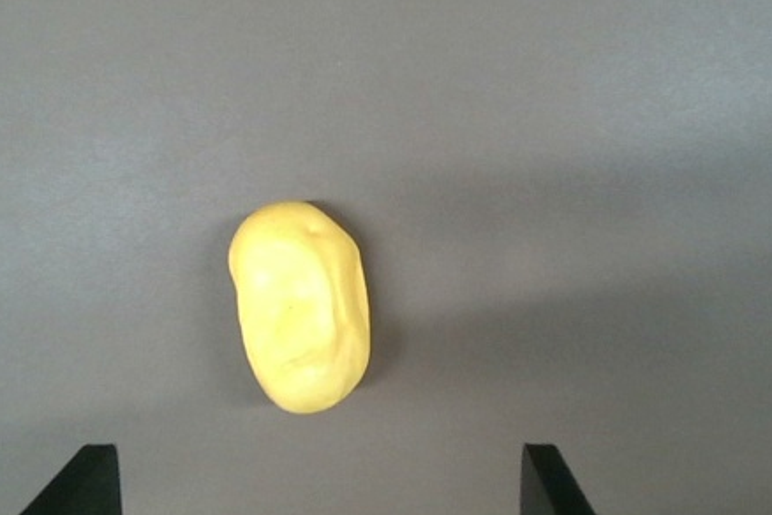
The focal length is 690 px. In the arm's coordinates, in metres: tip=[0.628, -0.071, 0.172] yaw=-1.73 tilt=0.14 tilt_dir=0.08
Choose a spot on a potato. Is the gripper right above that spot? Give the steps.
Potato: at (302, 307)
Spot straight below the gripper: (351, 391)
Offset right in the image ≈ -0.019 m
Offset up in the image ≈ 0.036 m
Image right, in the arm's axes = (cos(yaw), sin(yaw)) = (cos(-1.73), sin(-1.73)) = (-0.159, -0.987)
Image up, in the arm's axes = (-sin(yaw), cos(yaw)) = (0.987, -0.159)
Move = offset right × image right + offset up × image up = -0.019 × (-0.159, -0.987) + 0.036 × (0.987, -0.159) = (0.039, 0.013) m
Goal = tip + move = (0.628, -0.071) + (0.039, 0.013) = (0.667, -0.058) m
Distance to move = √(0.039² + 0.013²) = 0.041 m
Lined up (within 0.02 m)? 0.041 ≥ 0.02, so no
